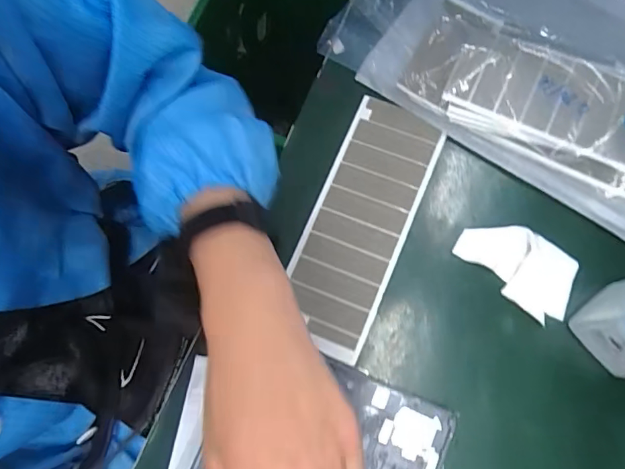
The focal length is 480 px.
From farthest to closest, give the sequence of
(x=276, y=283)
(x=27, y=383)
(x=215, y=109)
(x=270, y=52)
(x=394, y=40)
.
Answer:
(x=270, y=52) > (x=394, y=40) > (x=27, y=383) > (x=215, y=109) > (x=276, y=283)

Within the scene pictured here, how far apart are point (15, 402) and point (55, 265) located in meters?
0.10

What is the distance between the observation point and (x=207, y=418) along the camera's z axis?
0.836 ft

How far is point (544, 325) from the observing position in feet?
1.18

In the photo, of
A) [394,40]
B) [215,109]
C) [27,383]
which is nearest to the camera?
[215,109]

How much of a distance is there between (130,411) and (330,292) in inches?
10.38

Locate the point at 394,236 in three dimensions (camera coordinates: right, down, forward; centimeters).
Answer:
(6.7, 0.1, 38.7)

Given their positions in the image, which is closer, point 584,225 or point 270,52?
point 584,225

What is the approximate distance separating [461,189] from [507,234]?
5.3 centimetres

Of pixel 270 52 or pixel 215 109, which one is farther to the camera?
pixel 270 52

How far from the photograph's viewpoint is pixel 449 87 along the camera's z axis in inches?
14.87

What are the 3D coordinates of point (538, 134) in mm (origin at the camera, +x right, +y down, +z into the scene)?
(178, -79, 370)

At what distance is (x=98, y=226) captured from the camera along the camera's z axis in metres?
0.45

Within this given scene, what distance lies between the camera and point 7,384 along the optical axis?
13.67 inches

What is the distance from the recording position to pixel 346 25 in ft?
1.41

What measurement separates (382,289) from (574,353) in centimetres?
15.2

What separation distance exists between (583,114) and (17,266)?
42.0 centimetres

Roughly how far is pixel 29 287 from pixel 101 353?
0.466ft

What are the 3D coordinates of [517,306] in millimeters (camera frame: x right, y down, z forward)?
(159, 56, 366)

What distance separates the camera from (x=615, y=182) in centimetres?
36.2

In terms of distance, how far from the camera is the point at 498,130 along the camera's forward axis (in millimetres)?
382

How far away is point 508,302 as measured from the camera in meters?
0.37

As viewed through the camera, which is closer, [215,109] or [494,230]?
[215,109]
